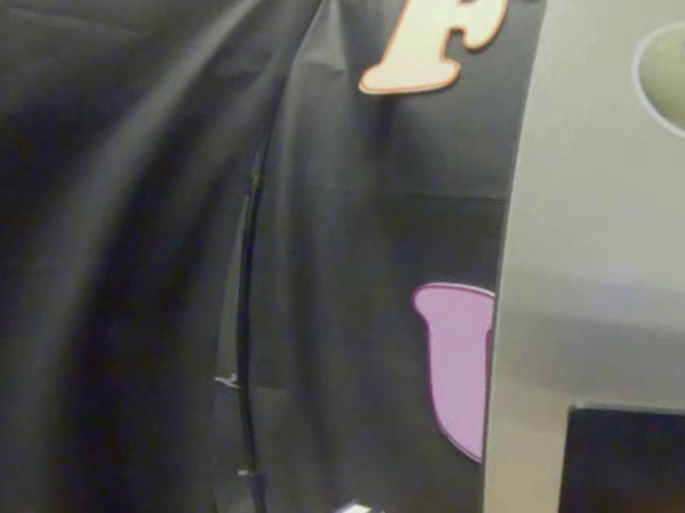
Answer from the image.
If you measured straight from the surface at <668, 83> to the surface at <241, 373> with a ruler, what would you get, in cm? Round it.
~87 cm

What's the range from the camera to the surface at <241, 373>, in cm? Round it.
~90 cm

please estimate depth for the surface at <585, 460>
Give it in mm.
~91 mm

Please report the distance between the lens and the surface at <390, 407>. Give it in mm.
~719 mm

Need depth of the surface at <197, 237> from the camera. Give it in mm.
~884 mm

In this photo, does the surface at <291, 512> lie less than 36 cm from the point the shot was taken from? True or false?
false

